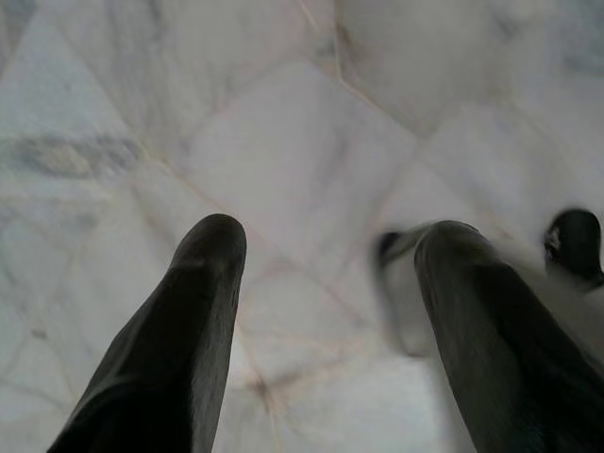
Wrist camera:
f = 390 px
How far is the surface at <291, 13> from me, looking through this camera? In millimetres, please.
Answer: 627
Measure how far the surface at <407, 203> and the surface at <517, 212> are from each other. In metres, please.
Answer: 0.170
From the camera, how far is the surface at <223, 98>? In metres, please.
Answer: 0.656
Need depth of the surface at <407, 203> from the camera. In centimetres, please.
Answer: 62.3
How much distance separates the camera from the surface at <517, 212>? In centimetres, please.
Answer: 60.1
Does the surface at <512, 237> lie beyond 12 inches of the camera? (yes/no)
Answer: Yes.
